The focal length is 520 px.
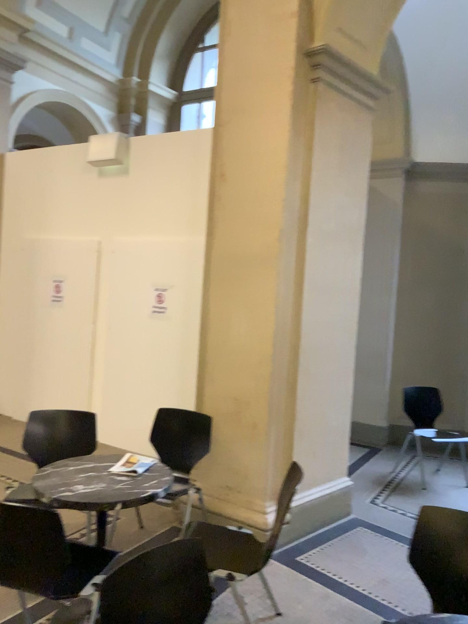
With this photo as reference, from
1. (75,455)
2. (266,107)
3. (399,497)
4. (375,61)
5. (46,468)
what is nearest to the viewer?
(46,468)

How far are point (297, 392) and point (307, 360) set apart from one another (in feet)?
0.74

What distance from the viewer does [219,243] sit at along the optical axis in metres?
3.55

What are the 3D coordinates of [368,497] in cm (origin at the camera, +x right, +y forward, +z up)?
(108, 424, -152)

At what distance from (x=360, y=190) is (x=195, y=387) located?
7.20 ft

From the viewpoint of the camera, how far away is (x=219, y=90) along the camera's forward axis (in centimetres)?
369

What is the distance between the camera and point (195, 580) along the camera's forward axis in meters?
1.66

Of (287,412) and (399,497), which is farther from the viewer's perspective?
(399,497)

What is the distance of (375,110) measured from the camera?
3875 mm

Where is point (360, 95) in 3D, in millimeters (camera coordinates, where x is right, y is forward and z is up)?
(881, 3654, 1506)

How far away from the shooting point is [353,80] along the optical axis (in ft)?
11.8

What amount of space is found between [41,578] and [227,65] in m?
3.25

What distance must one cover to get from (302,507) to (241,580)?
0.78 m

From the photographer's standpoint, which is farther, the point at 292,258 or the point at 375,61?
the point at 375,61

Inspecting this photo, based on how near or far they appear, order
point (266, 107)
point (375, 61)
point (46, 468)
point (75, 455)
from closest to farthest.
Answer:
point (46, 468) → point (75, 455) → point (266, 107) → point (375, 61)

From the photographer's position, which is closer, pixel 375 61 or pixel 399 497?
pixel 375 61

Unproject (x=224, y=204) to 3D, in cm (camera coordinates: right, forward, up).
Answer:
(-7, 355, 72)

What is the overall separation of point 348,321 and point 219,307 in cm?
96

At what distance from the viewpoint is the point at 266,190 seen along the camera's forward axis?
338 centimetres

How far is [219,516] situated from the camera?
3430 mm

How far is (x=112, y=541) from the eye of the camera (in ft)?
10.6

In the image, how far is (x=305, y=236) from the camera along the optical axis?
3.44m

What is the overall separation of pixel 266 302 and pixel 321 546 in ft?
5.27
